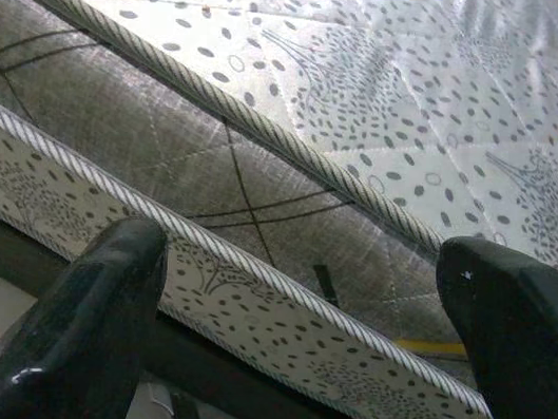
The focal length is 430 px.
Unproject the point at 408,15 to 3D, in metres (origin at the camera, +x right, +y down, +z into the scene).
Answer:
(0.102, -0.153, 0.339)

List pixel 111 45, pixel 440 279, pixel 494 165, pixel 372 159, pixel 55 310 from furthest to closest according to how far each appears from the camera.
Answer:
pixel 494 165, pixel 372 159, pixel 111 45, pixel 440 279, pixel 55 310

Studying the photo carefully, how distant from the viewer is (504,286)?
0.075 meters

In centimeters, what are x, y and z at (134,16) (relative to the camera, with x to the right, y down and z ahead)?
(-7.5, -10.1, 22.4)

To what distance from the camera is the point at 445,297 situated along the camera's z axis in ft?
0.326

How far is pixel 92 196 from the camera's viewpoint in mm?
252

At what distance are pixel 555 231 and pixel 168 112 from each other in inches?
9.54

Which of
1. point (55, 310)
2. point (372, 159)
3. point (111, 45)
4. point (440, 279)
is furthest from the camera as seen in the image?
point (372, 159)

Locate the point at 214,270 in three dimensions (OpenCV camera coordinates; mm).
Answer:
(-40, 39, 268)

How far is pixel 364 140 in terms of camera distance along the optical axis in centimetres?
24.2

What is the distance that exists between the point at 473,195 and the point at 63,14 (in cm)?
24.3

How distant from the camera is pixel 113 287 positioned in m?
0.069

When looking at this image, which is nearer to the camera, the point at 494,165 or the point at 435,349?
the point at 435,349

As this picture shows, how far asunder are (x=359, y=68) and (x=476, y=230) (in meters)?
0.124

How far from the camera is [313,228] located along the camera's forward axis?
22.4 cm

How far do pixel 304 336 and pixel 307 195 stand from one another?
117mm

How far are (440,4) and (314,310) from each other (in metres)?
0.295

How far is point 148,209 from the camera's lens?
0.235 meters

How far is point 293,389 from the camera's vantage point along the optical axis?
14.97 inches

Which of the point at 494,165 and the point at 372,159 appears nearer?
the point at 372,159

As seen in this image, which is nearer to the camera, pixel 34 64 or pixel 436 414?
pixel 34 64

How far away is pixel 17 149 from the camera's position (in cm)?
24.7
